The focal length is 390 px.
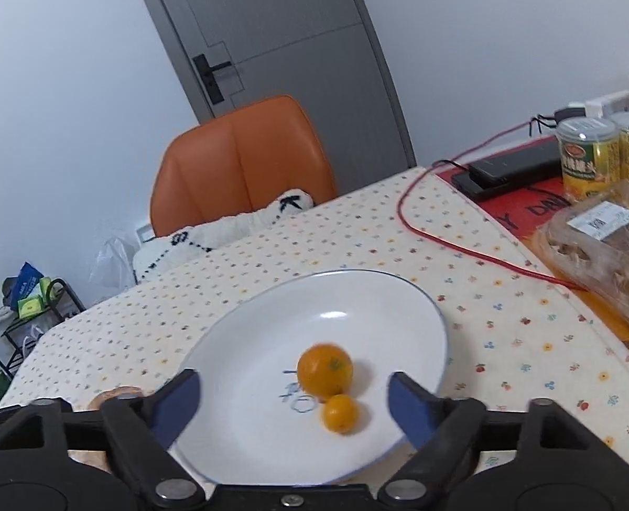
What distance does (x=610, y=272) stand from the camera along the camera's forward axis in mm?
214

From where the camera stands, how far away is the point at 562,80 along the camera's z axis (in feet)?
2.316

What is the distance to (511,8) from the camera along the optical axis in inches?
28.83

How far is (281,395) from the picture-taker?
0.925 ft

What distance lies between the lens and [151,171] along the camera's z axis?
1646mm

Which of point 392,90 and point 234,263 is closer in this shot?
point 234,263

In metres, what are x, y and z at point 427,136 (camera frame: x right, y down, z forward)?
(0.490, -0.516, 1.590)

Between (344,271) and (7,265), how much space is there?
2.105 metres

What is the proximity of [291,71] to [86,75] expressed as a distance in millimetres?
916

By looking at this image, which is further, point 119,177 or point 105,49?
point 119,177

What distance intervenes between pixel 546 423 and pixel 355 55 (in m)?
1.807

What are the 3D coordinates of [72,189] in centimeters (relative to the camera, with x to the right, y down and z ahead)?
(-113.1, -33.3, 158.0)

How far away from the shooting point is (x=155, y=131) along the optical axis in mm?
1578

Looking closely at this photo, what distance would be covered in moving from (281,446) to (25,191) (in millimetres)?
1930

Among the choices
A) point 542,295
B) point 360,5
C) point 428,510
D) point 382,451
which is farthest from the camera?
point 360,5

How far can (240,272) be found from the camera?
49.1 centimetres

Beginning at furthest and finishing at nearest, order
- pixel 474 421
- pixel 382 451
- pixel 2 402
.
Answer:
1. pixel 2 402
2. pixel 382 451
3. pixel 474 421

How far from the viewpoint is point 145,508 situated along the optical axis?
0.161 ft

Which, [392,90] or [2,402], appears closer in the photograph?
[2,402]

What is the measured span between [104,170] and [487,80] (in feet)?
5.212

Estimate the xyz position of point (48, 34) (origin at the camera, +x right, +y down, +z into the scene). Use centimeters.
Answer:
(-116.7, -103.1, 125.2)

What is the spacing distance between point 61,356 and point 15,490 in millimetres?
555

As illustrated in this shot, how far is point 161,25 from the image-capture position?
4.514 ft
